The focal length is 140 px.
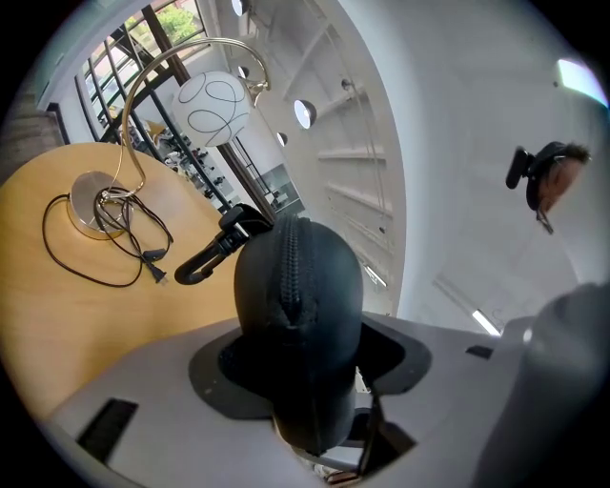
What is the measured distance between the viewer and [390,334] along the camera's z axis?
0.218 feet

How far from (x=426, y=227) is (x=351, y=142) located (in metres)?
3.11

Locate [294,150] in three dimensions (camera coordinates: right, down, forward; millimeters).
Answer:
(-490, -3655, 4990)

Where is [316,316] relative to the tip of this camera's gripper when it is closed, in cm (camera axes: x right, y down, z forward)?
(-0.3, -1.9, -4.7)

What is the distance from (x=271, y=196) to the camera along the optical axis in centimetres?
596.0

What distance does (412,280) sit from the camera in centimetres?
245.2

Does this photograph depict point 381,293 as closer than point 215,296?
No

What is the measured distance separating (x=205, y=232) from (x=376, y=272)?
5.97 metres

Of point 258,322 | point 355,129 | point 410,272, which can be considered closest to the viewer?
point 258,322

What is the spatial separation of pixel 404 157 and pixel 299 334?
154.1 centimetres

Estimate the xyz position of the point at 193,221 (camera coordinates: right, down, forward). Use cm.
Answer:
(-41.8, -8.4, 44.7)

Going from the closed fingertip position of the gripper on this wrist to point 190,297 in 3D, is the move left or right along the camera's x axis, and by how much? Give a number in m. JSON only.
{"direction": "left", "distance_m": 0.295}

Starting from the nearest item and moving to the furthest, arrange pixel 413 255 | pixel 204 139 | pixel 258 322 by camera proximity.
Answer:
pixel 258 322, pixel 204 139, pixel 413 255

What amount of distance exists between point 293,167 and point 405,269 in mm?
5389

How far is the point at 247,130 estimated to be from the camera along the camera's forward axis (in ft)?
14.09

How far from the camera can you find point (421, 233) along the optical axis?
5.770 feet

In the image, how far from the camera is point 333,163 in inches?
187.66

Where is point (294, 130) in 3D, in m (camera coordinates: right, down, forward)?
(-0.472, -4.273, 4.545)

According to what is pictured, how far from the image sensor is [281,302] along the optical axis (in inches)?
2.42

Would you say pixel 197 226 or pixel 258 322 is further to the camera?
pixel 197 226

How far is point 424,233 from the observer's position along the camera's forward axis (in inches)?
70.20

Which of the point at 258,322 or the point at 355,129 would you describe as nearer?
the point at 258,322

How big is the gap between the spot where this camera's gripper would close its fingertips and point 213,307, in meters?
0.38

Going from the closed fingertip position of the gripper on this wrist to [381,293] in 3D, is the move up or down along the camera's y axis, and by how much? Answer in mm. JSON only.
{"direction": "down", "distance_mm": 1966}

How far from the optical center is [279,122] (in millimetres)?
4263

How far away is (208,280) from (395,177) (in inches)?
65.06

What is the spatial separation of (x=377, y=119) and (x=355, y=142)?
292.8cm
